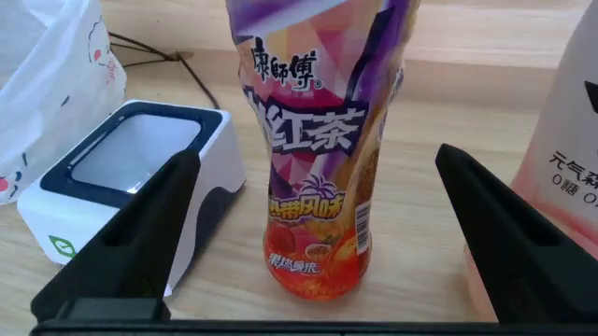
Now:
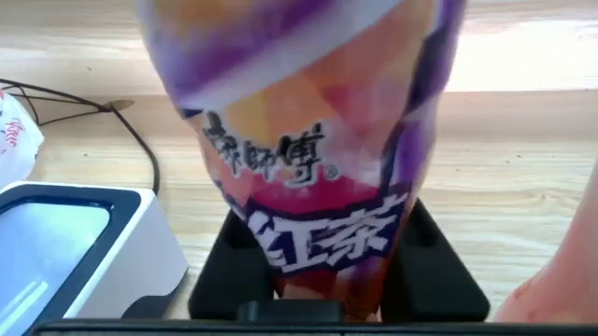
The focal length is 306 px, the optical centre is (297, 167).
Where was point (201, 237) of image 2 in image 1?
[254, 161]
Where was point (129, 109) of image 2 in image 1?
[190, 60]
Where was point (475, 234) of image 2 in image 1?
hidden
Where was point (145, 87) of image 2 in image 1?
[201, 41]
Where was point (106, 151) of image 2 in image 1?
[175, 93]
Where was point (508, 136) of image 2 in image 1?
[531, 108]
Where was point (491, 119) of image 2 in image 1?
[520, 93]
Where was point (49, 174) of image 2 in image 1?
hidden
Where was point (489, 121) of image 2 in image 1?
[516, 94]
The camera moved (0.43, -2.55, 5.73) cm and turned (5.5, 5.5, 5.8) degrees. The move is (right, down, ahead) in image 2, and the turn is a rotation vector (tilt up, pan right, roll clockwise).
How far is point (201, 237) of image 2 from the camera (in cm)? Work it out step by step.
In image 1: (254, 161)
Lens distortion: small
Corrected for the turn = (254, 161) rotated by (-5.5, -5.5, -5.8) degrees = (224, 197)
Parallax in y = 197 - 237 = -40 px
Pixels from centre = 197 - 167 = 30 px
Depth = (focal length * move down - pixels from centre * move ahead) / parallax = (306 * (-2.55) - 30 * 5.73) / (-40) = (-780.3 - 171.9) / (-40) = -952.2 / (-40) = 23.8 cm
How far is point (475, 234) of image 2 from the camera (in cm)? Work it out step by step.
In image 1: hidden, so can't triangulate
Estimated depth ~ 22.4 cm
